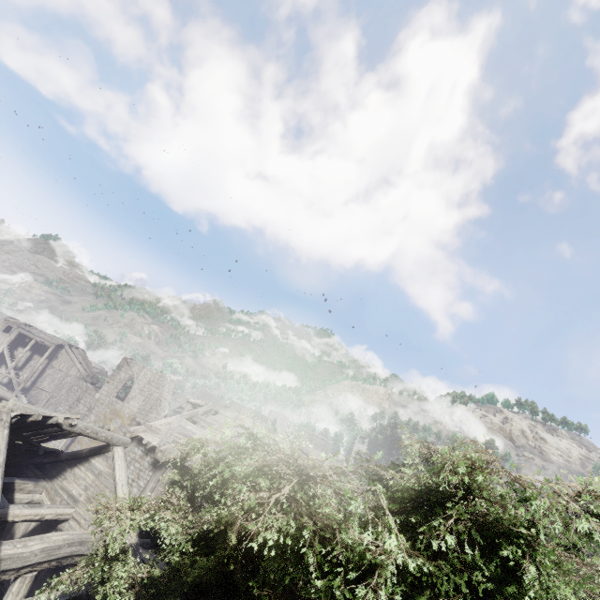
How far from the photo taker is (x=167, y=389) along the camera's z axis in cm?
3809

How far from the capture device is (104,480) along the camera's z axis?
12445mm

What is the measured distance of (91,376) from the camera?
43.4m

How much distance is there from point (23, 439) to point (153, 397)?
22.5 meters

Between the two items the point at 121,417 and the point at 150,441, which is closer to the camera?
the point at 150,441

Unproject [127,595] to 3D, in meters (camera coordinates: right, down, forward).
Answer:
(-4.17, 7.13, 7.23)

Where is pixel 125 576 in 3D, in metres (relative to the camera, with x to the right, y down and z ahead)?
(-3.83, 6.04, 6.57)

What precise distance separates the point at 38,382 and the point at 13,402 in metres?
39.0

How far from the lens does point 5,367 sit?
38625mm

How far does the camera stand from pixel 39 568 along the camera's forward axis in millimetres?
9367

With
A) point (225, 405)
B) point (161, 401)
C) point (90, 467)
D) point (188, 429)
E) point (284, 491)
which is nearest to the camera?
point (284, 491)

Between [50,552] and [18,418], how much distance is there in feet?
14.2

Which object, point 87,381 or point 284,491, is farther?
point 87,381

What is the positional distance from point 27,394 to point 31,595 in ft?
122

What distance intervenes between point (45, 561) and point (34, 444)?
4.67 meters

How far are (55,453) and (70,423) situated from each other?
400 cm

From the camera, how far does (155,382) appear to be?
3275 centimetres

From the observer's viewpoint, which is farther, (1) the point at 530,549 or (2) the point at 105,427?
(2) the point at 105,427

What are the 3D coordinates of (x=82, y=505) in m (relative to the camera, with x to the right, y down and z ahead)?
(-8.79, 8.30, 12.09)

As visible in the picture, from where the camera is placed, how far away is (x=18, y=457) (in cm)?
1313

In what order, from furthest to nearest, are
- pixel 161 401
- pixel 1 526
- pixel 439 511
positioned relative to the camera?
1. pixel 161 401
2. pixel 1 526
3. pixel 439 511

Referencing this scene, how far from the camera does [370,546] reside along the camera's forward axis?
3398 mm

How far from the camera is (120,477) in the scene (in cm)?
1220
